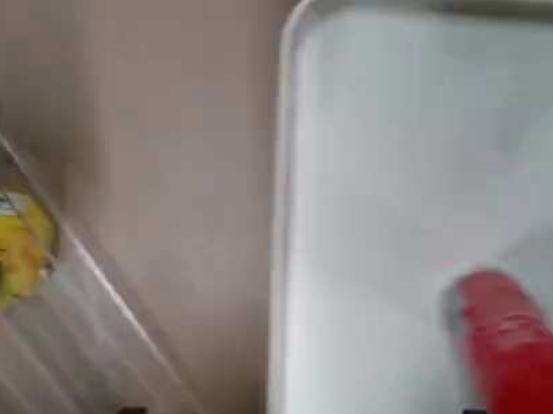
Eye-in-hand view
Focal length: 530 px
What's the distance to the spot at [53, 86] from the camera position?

12.5 inches

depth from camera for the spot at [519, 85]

11.3 inches

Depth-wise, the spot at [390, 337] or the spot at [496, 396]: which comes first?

the spot at [496, 396]

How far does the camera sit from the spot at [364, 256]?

12.6 inches

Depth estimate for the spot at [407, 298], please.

12.8 inches

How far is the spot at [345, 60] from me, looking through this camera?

11.6 inches

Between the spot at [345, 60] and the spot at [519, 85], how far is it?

3.9 inches

